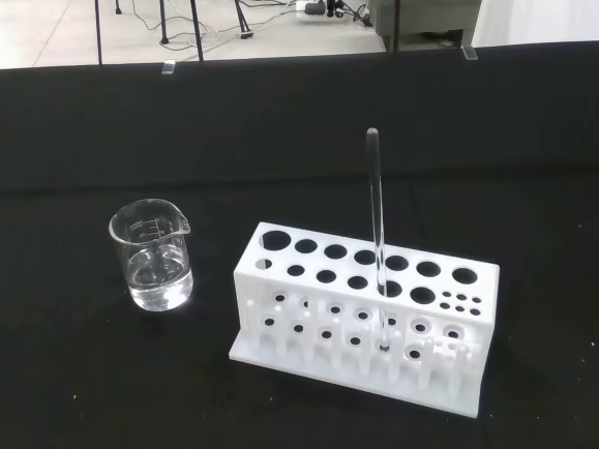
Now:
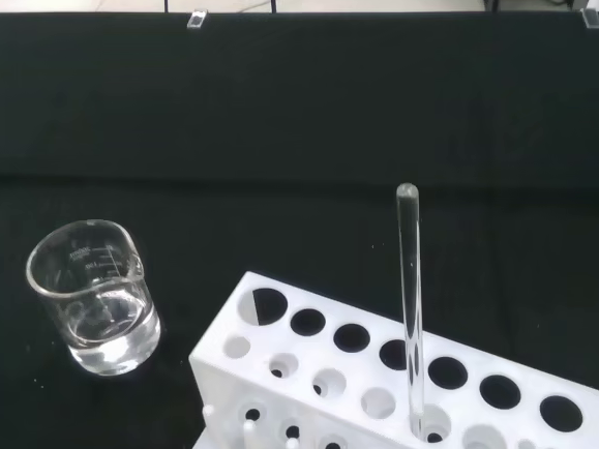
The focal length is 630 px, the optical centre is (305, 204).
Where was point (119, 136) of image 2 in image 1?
[127, 156]
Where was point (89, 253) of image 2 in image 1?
[142, 225]
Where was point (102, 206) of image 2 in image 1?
[127, 205]
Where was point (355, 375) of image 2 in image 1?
[341, 270]
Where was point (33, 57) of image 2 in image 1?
[39, 103]
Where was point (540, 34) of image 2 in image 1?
[433, 66]
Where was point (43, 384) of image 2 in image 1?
[115, 321]
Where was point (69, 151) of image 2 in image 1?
[90, 170]
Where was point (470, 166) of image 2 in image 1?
[394, 158]
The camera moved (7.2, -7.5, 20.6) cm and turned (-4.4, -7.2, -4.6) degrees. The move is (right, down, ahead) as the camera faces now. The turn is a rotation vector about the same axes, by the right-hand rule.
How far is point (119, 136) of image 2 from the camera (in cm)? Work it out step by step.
In image 1: (127, 156)
Lens distortion: small
Without the rotation = (127, 156) rotated by (4.4, 7.2, 4.6) degrees = (215, 98)
Disparity in x = 215 - 119 = 96 px
Pixels from centre = 215 - 305 = -90 px
Depth = (focal length * move right - pixels from centre * move ahead) / disparity = (630 * 7.2 - (-90) * 20.6) / 96 = (4536 - (-1854)) / 96 = 6390 / 96 = 66.6 cm
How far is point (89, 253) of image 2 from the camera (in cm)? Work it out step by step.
In image 1: (142, 225)
Lens distortion: small
Without the rotation = (142, 225) rotated by (4.4, 7.2, 4.6) degrees = (225, 167)
Disparity in x = 225 - 89 = 136 px
Pixels from centre = 225 - 305 = -80 px
Depth = (focal length * move right - pixels from centre * move ahead) / disparity = (630 * 7.2 - (-80) * 20.6) / 136 = (4536 - (-1648)) / 136 = 6184 / 136 = 45.5 cm
